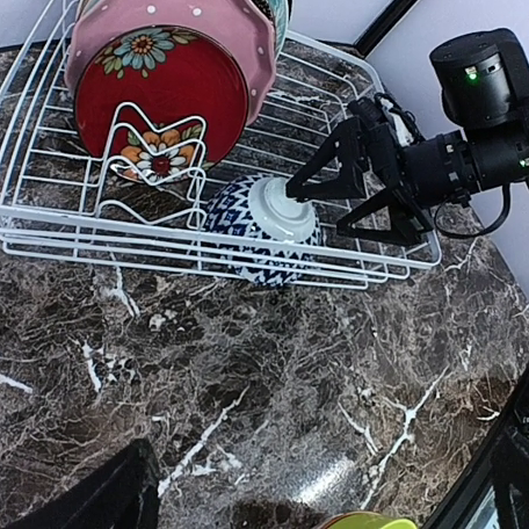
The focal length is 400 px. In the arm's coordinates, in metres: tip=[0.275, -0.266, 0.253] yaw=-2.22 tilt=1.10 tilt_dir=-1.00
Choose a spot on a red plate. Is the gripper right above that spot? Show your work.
Red plate: pixel (168, 70)
Where the gripper would land: (154, 464)
Gap right in the image ≈ -0.074 m, ignoring height (the point only appears right of the landing spot because of the viewpoint)
Gap up in the image ≈ 0.289 m
Image right, in the arm's axes = (cos(yaw), sin(yaw)) = (cos(-2.22), sin(-2.22)) = (-0.605, -0.797)
Image up, in the arm's axes = (-sin(yaw), cos(yaw)) = (0.797, -0.605)
Move = gap right × image right + gap up × image up = -0.074 × (-0.605, -0.797) + 0.289 × (0.797, -0.605) = (0.275, -0.116) m
Goal = tip + move = (0.275, -0.266) + (0.275, -0.116) = (0.550, -0.382) m
Distance to move = √(0.275² + (-0.116)²) = 0.298 m
Lined up (within 0.02 m)? 0.298 ≥ 0.02, so no
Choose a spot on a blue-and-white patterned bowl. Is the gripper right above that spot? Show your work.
Blue-and-white patterned bowl: pixel (253, 209)
Where the gripper would land: (154, 464)
Gap right in the image ≈ 0.037 m
Gap up in the image ≈ 0.208 m
Image right, in the arm's axes = (cos(yaw), sin(yaw)) = (cos(-2.22), sin(-2.22)) = (-0.605, -0.797)
Image up, in the arm's axes = (-sin(yaw), cos(yaw)) = (0.797, -0.605)
Move = gap right × image right + gap up × image up = 0.037 × (-0.605, -0.797) + 0.208 × (0.797, -0.605) = (0.143, -0.155) m
Goal = tip + move = (0.275, -0.266) + (0.143, -0.155) = (0.418, -0.421) m
Distance to move = √(0.143² + (-0.155)²) = 0.211 m
Lined up (within 0.02 m)? 0.211 ≥ 0.02, so no
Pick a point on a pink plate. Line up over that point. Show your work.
Pink plate: pixel (212, 6)
Where the gripper would land: (154, 464)
Gap right in the image ≈ -0.063 m, ignoring height (the point only appears right of the landing spot because of the viewpoint)
Gap up in the image ≈ 0.334 m
Image right, in the arm's axes = (cos(yaw), sin(yaw)) = (cos(-2.22), sin(-2.22)) = (-0.605, -0.797)
Image up, in the arm's axes = (-sin(yaw), cos(yaw)) = (0.797, -0.605)
Move = gap right × image right + gap up × image up = -0.063 × (-0.605, -0.797) + 0.334 × (0.797, -0.605) = (0.304, -0.152) m
Goal = tip + move = (0.275, -0.266) + (0.304, -0.152) = (0.579, -0.418) m
Distance to move = √(0.304² + (-0.152)²) = 0.340 m
Already lined up (within 0.02 m)? 0.340 ≥ 0.02, so no
